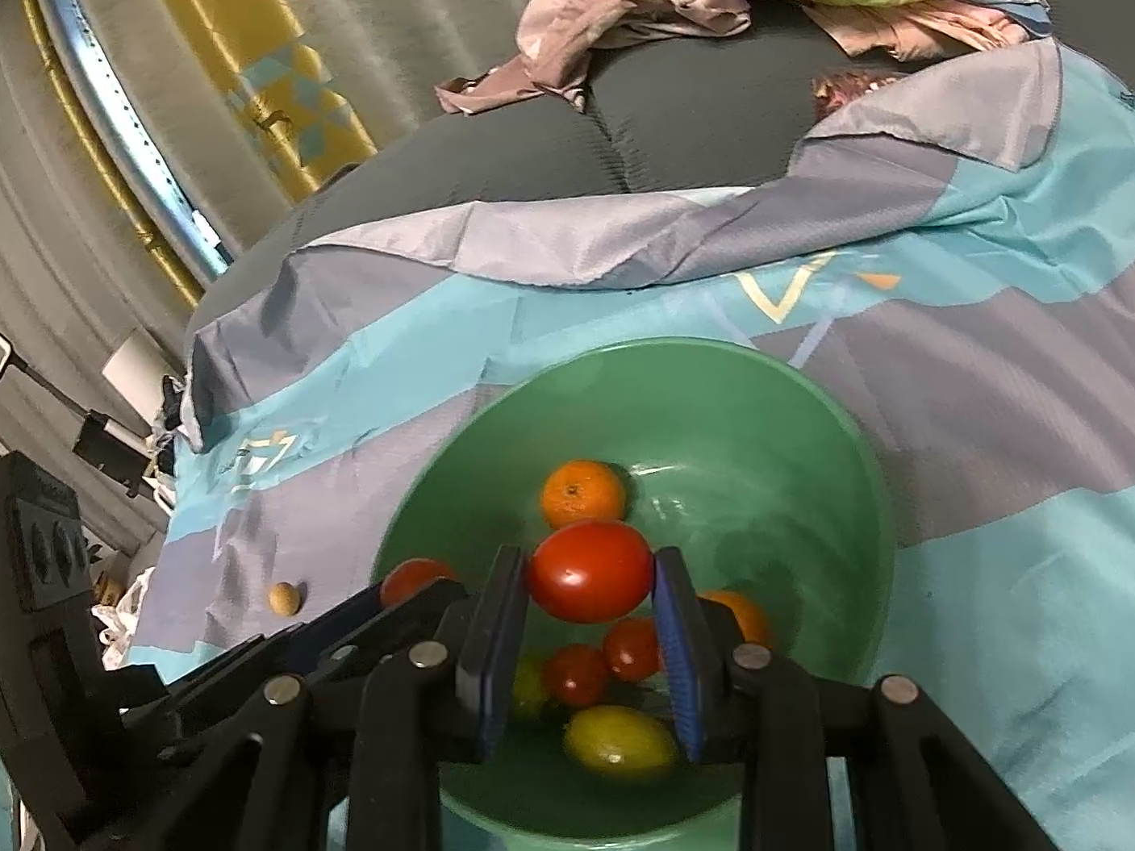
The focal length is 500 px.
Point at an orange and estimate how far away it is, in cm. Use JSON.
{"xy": [585, 490], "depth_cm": 24.0}
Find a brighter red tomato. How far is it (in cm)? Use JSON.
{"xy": [576, 676], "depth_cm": 18.1}
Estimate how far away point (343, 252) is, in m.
0.508
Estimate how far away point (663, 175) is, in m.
0.451
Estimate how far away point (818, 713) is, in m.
0.060
